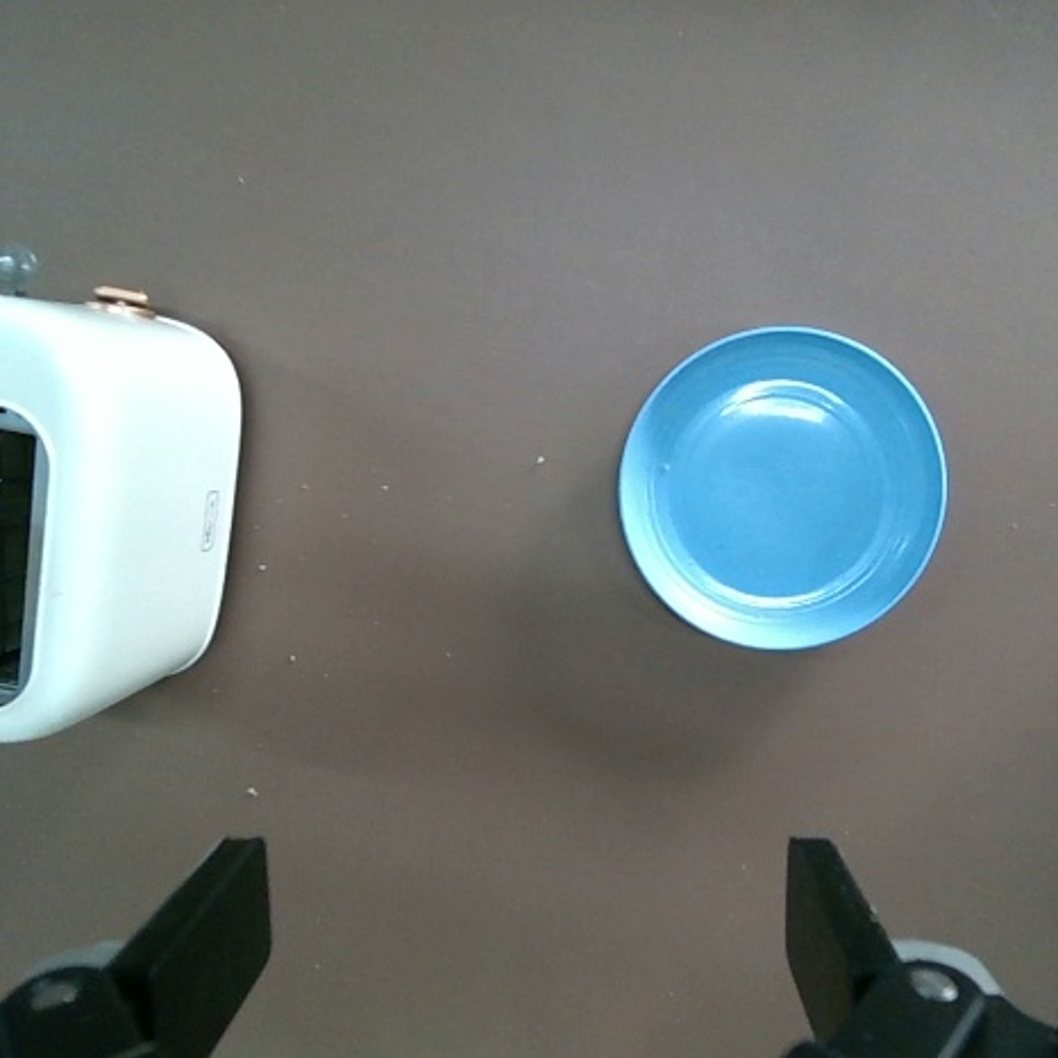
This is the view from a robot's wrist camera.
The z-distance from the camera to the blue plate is 0.553m.
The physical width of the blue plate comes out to 0.197m.
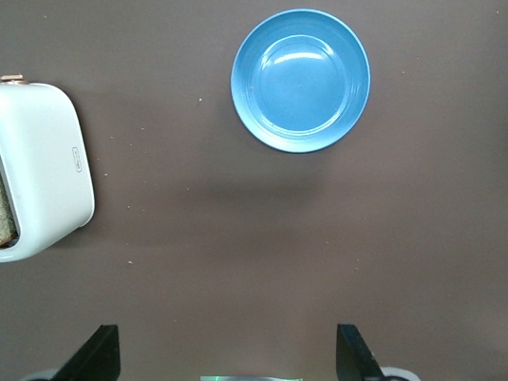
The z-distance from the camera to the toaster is 0.445m.
